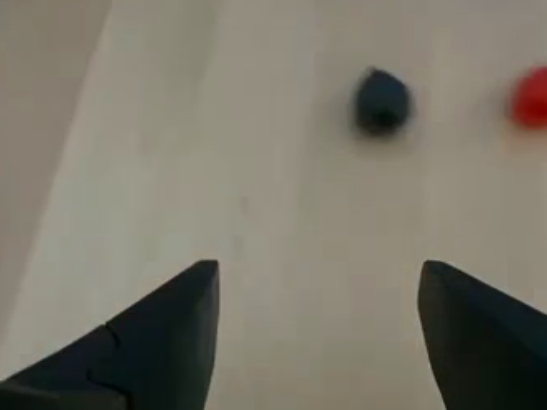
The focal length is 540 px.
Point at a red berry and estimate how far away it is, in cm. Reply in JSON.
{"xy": [546, 96], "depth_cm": 20.3}
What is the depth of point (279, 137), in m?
0.218
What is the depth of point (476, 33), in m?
0.230
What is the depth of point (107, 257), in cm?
20.2
